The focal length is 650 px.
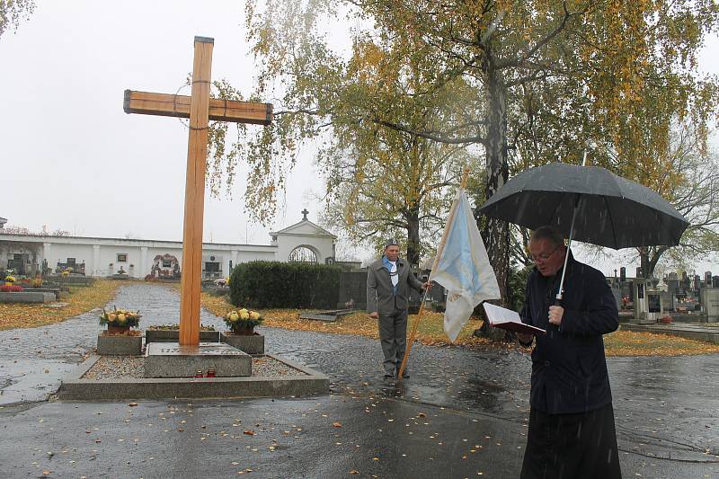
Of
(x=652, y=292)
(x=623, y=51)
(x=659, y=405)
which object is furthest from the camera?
(x=652, y=292)

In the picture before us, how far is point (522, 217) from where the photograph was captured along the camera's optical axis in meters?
4.86

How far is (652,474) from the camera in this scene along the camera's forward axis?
493cm

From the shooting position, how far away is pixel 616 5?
1150 centimetres

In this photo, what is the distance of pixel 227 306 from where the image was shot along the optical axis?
26.2 metres

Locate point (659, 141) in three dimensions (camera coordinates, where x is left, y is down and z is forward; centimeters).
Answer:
(-655, -214, 1420)

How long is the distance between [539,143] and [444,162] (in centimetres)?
1563

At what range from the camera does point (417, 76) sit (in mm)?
14586

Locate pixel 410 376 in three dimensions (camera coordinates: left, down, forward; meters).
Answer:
(-0.72, 1.96, 9.27)

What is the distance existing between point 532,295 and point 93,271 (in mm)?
67221

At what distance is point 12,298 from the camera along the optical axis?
21.4 meters

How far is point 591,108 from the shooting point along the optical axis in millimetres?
14312

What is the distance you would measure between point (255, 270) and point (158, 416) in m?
18.7

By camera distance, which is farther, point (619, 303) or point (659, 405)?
point (619, 303)

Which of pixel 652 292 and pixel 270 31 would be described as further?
pixel 652 292

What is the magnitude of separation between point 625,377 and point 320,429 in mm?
6021

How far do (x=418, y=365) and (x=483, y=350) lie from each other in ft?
9.42

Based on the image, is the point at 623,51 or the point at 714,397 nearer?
the point at 714,397

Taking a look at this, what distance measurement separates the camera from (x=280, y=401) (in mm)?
7188

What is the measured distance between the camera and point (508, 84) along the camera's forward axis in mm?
14914

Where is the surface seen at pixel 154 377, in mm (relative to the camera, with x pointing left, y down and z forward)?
(2358, 1589, 7465)

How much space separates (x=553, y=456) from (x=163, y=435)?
338 centimetres

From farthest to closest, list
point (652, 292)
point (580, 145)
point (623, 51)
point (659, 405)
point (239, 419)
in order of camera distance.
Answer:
1. point (652, 292)
2. point (580, 145)
3. point (623, 51)
4. point (659, 405)
5. point (239, 419)
